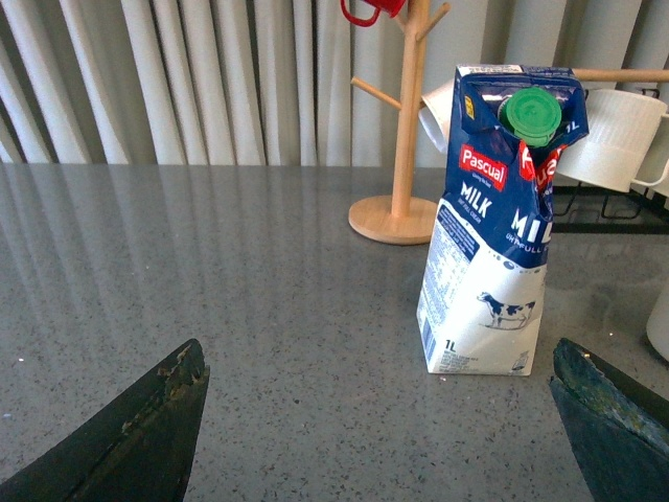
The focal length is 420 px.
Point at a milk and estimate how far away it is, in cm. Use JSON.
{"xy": [497, 224], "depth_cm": 24.1}
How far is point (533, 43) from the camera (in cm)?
62.1
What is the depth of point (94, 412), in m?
0.27
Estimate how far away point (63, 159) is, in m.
0.73
